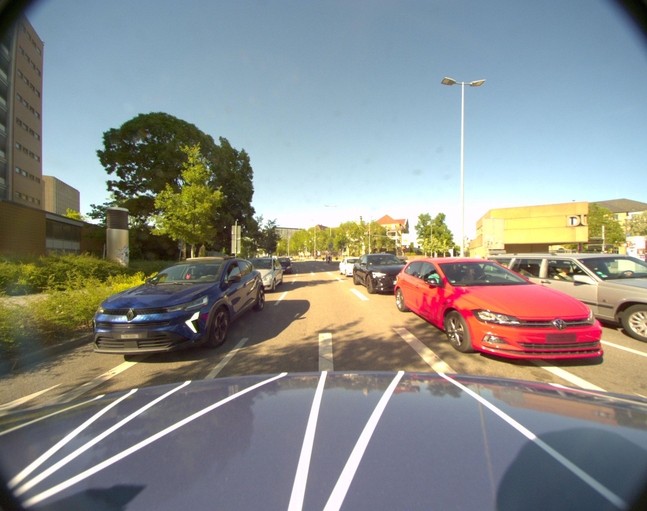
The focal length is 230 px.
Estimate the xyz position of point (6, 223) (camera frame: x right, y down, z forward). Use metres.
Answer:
(-19.97, -2.14, 14.26)

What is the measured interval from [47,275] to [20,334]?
902 centimetres

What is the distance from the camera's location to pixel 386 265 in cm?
1070

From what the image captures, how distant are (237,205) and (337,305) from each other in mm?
31259

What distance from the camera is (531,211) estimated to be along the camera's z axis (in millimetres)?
28429

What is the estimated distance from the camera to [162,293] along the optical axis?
159 inches

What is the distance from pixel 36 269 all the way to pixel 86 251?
19014mm

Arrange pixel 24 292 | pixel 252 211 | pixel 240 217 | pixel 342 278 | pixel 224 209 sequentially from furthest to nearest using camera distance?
1. pixel 240 217
2. pixel 252 211
3. pixel 224 209
4. pixel 342 278
5. pixel 24 292

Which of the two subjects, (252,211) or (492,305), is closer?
(492,305)

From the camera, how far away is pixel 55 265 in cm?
1024

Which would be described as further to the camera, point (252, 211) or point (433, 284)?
point (252, 211)

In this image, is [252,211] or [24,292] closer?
[24,292]

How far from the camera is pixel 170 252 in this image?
1407 inches

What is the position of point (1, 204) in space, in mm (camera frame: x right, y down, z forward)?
(-19697, -3275, 13825)

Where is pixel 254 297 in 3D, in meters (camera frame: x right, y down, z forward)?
(-1.90, 1.07, 6.19)

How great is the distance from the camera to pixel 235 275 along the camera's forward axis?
644 centimetres

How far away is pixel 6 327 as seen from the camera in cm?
382

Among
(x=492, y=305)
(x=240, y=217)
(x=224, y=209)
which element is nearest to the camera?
(x=492, y=305)

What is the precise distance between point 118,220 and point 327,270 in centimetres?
1767

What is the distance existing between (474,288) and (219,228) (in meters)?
27.0

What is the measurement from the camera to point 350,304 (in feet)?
25.2

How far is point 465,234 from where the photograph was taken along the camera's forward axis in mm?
13942

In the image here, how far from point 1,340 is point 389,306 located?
788 cm
